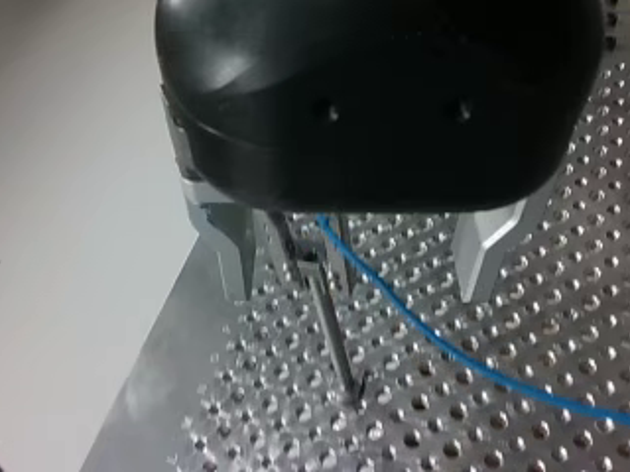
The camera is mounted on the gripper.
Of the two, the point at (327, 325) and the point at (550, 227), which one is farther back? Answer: The point at (550, 227).
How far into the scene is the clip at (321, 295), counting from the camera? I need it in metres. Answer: 0.258 m.
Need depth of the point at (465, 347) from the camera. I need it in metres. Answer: 0.337 m.
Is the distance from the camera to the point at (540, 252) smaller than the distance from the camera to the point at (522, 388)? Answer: Nope.
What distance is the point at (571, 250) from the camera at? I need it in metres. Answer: 0.361 m.
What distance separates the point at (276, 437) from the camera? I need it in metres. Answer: 0.322 m.
